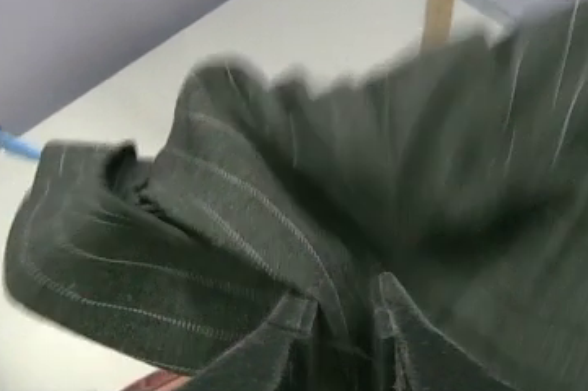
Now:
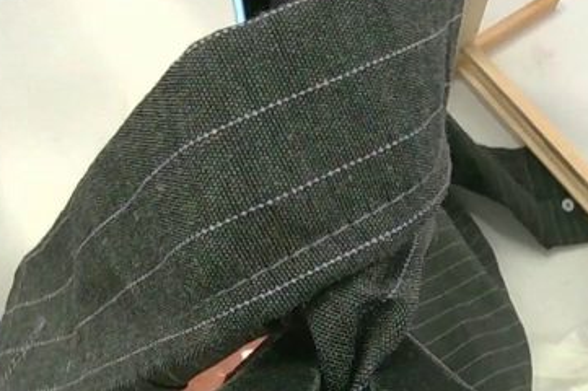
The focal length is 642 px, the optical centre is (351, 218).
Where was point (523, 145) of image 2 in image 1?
hidden
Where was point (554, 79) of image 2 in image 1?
hidden
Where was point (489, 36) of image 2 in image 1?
hidden
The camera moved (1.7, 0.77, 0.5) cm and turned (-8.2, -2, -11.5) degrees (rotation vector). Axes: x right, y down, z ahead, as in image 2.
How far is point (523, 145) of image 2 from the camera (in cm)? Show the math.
Match in image 1: hidden, so can't triangulate
Estimated depth ≈ 62.7 cm
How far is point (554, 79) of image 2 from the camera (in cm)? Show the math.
Match in image 1: hidden, so can't triangulate
Estimated depth ≈ 66.4 cm
